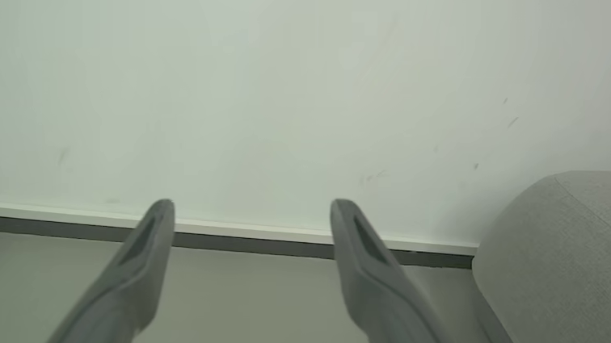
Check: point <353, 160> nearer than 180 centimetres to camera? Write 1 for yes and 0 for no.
1
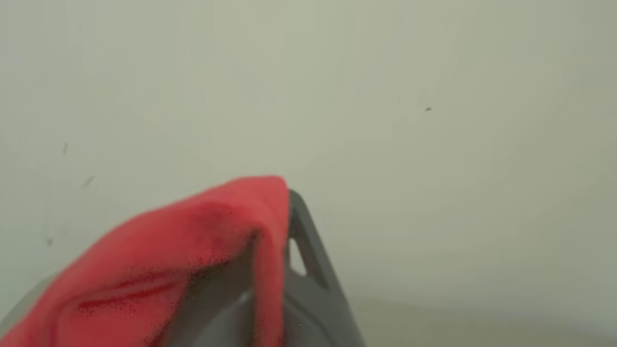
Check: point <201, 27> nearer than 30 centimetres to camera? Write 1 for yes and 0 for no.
0
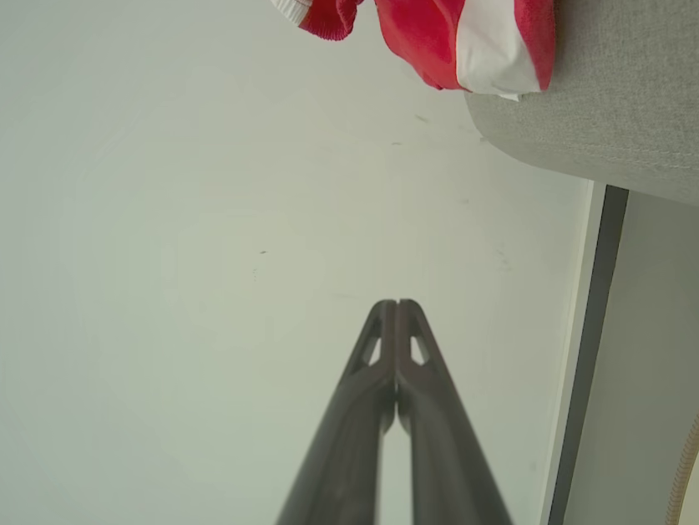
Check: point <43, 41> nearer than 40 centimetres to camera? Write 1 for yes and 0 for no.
0
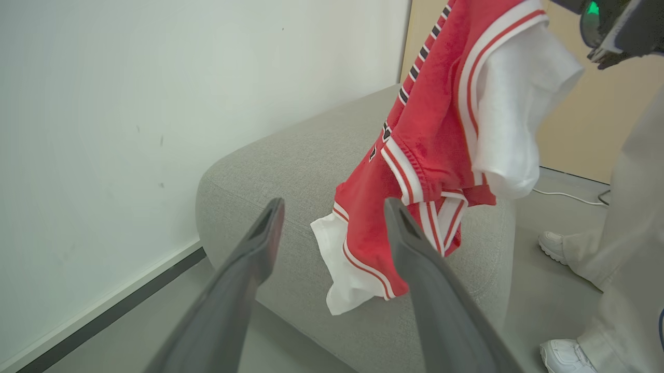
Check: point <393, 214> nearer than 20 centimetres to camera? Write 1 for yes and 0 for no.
1
